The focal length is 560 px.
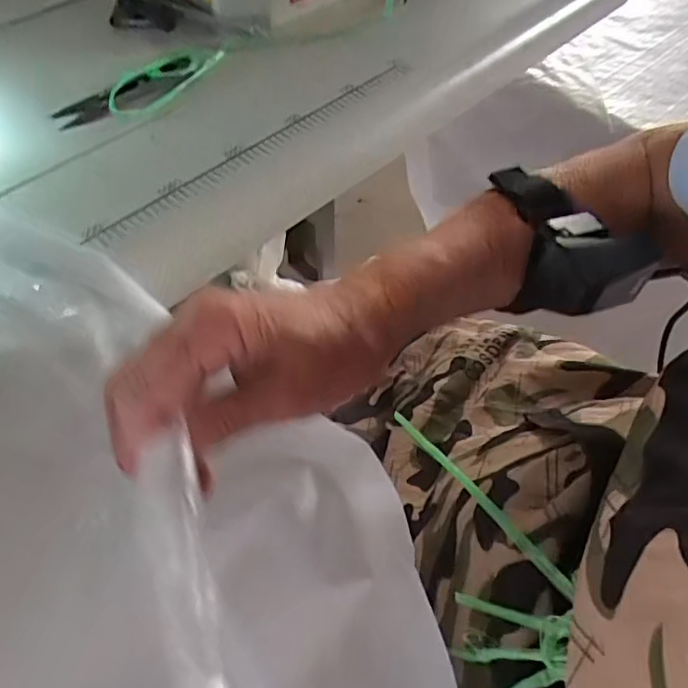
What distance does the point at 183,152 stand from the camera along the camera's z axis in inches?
14.70

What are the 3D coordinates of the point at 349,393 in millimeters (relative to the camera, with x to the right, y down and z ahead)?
(2, 21, 240)

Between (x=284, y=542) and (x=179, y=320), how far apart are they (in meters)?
0.166

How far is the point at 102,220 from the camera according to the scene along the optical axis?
0.316m

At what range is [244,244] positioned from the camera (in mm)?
341

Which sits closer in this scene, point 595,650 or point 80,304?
point 595,650

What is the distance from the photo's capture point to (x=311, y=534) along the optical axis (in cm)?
32.1

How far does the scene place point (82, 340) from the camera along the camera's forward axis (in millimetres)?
274

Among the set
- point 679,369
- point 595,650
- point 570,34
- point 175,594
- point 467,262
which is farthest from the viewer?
point 570,34

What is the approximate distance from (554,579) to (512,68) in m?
0.375

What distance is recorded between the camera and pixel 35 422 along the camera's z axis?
266mm

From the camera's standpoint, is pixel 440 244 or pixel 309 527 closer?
pixel 440 244

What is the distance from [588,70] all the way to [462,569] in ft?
2.024

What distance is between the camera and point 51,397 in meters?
0.269

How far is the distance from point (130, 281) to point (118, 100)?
0.151m

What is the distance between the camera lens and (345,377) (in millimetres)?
234

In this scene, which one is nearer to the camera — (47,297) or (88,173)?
(47,297)

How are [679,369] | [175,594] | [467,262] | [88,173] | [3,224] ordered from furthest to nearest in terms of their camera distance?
[88,173] → [3,224] → [467,262] → [679,369] → [175,594]

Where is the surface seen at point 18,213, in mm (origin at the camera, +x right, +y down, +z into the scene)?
(-179, -72, 307)

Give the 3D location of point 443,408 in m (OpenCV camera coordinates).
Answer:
(0.076, 0.050, 0.426)

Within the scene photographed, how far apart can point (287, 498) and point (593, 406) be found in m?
0.209

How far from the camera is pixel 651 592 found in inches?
6.50

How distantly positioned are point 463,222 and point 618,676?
200 millimetres
